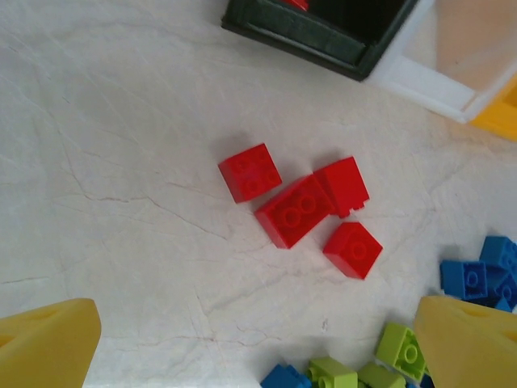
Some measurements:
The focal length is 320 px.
1. If the camera image were flipped horizontally, on which side of the blue brick seen at (464, 278) would the lime green lego seen at (325, 372) appear, left or right?
right
2. If the blue brick seen at (464, 278) should be pushed away from the green brick seen at (374, 376), do the fingers go on its right or left side in the camera image?
left
3. Which direction, right or left, do you sweep the green brick seen at (374, 376) to get it farther from the gripper, as the camera sees it?
right
4. Which way, left or right, should a helper shove the lime green lego seen at (325, 372), as seen by the camera, so the gap between it and the gripper shrinks?
left
